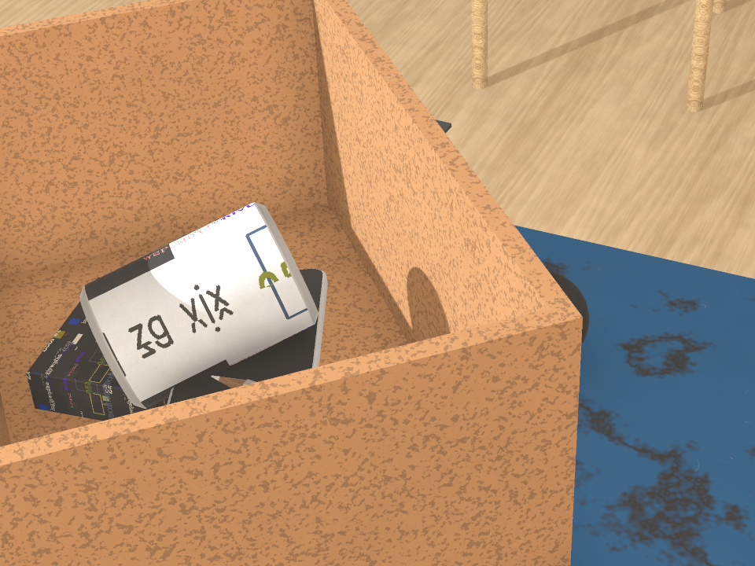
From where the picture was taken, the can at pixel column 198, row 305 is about 76.3 centimeters away.
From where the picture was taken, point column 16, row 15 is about 295.8 centimeters away.
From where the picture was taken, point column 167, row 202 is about 97.2 centimeters away.
